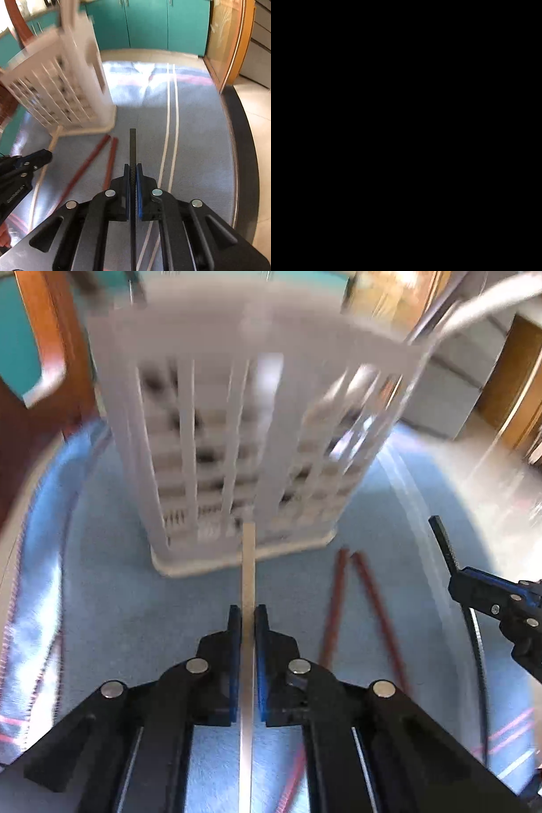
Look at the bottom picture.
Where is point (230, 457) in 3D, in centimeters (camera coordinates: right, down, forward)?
(-1.5, -3.4, 10.5)

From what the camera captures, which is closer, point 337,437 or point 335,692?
point 335,692

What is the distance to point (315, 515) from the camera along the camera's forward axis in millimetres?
169

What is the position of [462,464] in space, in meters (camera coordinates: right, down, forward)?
(1.305, -0.518, 1.467)

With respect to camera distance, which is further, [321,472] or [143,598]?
[143,598]

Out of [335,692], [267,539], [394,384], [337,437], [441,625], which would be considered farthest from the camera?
[441,625]

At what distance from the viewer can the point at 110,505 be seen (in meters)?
0.194

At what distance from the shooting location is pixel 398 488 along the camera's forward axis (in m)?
0.267

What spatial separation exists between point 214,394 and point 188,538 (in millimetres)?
83

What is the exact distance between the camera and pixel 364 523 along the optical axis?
0.239m

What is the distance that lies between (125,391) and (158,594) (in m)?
0.140

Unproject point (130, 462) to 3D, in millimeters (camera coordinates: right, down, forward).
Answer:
(-51, -30, 88)

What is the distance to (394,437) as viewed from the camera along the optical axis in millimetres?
335

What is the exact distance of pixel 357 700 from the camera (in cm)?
6.6

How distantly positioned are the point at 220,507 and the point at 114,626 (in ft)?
0.349

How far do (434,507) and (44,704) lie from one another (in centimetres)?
38.4

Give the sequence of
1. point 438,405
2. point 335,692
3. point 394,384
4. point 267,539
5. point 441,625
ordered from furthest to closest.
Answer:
1. point 438,405
2. point 441,625
3. point 267,539
4. point 394,384
5. point 335,692

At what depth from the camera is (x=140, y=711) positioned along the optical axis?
2.24 inches

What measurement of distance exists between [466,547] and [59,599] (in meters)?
0.368

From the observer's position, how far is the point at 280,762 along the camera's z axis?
12.3cm

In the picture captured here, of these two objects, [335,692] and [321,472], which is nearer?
[335,692]

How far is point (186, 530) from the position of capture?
13.5cm

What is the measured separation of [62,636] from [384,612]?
231 mm
